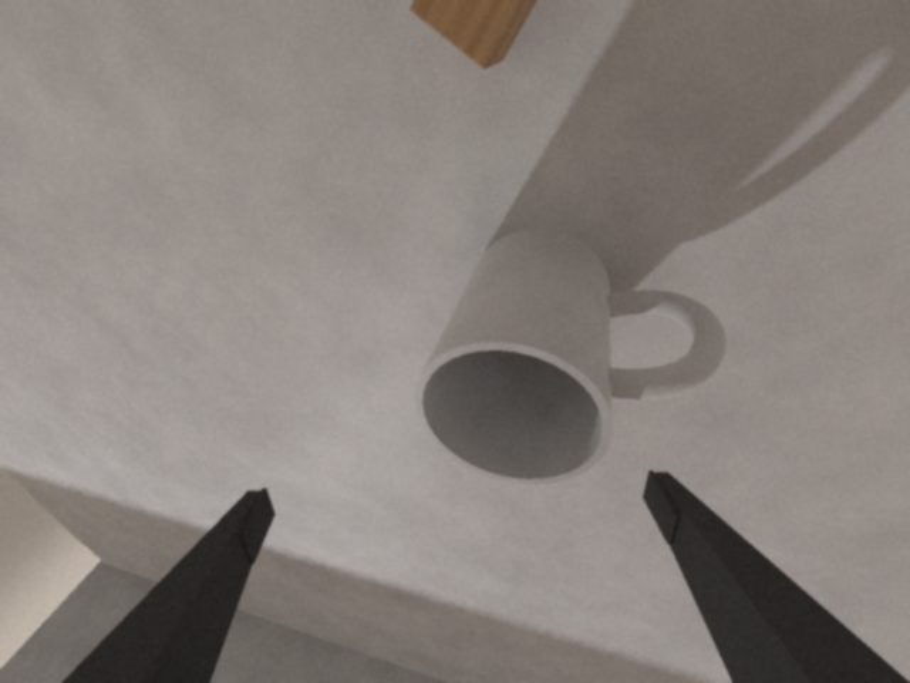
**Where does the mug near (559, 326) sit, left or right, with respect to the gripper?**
right

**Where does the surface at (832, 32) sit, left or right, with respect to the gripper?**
right

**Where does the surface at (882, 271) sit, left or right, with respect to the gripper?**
right

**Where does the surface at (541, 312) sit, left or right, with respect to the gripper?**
right

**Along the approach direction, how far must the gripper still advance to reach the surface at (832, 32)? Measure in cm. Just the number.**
7.3

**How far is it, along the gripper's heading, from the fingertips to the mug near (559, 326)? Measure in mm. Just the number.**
38

